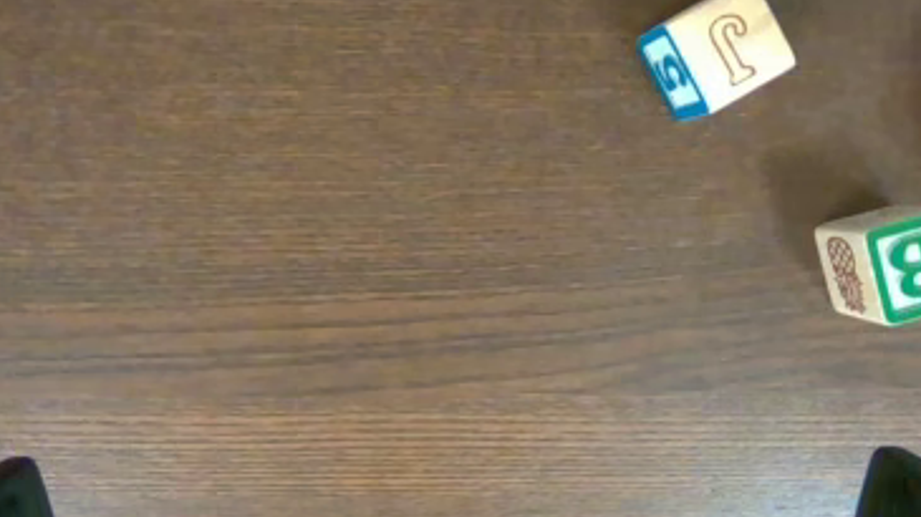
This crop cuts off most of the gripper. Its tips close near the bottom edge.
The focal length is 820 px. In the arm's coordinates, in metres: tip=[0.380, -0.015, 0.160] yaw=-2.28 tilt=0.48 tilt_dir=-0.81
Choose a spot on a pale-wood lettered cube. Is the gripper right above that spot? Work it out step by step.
Pale-wood lettered cube: at (715, 54)
Spot straight below the gripper: (430, 323)
Gap right in the picture ≈ 0.082 m
Gap up in the picture ≈ 0.083 m
Picture right, in the arm's axes = (cos(yaw), sin(yaw)) = (cos(-2.28), sin(-2.28)) = (-0.651, -0.759)
Picture up, in the arm's axes = (-sin(yaw), cos(yaw)) = (0.759, -0.651)
Move = gap right · picture right + gap up · picture up = 0.082 · (-0.651, -0.759) + 0.083 · (0.759, -0.651) = (0.010, -0.116) m
Goal = tip + move = (0.380, -0.015) + (0.010, -0.116) = (0.390, -0.131) m
Distance to move = √(0.010² + (-0.116)²) = 0.116 m
Lined up (within 0.02 m)? 0.116 ≥ 0.02, so no
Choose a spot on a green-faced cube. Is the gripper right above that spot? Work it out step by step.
Green-faced cube: at (899, 281)
Spot straight below the gripper: (430, 323)
Gap right in the picture ≈ 0.140 m
Gap up in the picture ≈ 0.017 m
Picture right, in the arm's axes = (cos(yaw), sin(yaw)) = (cos(-2.28), sin(-2.28)) = (-0.651, -0.759)
Picture up, in the arm's axes = (-sin(yaw), cos(yaw)) = (0.759, -0.651)
Move = gap right · picture right + gap up · picture up = 0.140 · (-0.651, -0.759) + 0.017 · (0.759, -0.651) = (-0.078, -0.117) m
Goal = tip + move = (0.380, -0.015) + (-0.078, -0.117) = (0.302, -0.132) m
Distance to move = √((-0.078)² + (-0.117)²) = 0.141 m
Lined up (within 0.02 m)? 0.141 ≥ 0.02, so no
